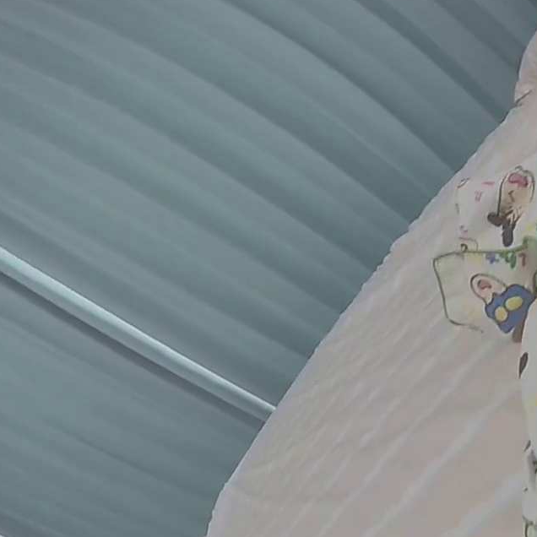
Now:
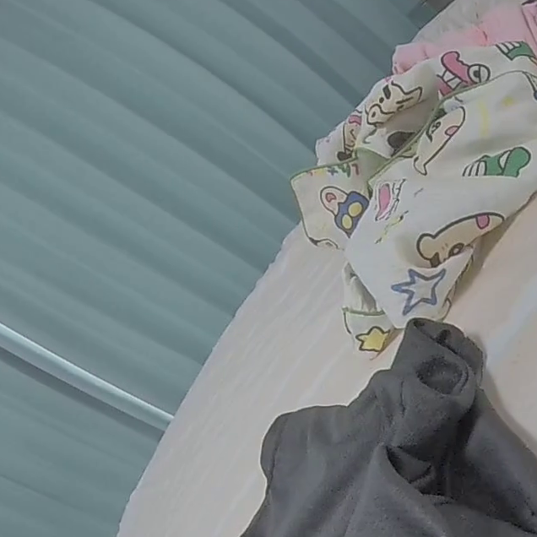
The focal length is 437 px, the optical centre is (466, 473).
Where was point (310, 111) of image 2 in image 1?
[417, 95]
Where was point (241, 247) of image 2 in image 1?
[343, 239]
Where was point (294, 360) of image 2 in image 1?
[425, 463]
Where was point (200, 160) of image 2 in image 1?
[301, 145]
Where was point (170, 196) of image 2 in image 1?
[271, 183]
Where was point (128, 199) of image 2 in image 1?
[227, 185]
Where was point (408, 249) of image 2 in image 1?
out of view
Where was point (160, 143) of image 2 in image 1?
[259, 127]
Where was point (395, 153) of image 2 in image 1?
out of view
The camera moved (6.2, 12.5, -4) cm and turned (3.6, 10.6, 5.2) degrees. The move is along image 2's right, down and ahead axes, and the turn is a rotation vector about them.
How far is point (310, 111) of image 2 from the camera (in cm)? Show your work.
Same point in image 1: (417, 95)
Lens distortion: too large to triangulate
Estimated depth ≈ 114.4 cm
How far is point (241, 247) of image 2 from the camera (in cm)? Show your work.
Same point in image 1: (343, 239)
Lens distortion: too large to triangulate
Estimated depth ≈ 130.4 cm
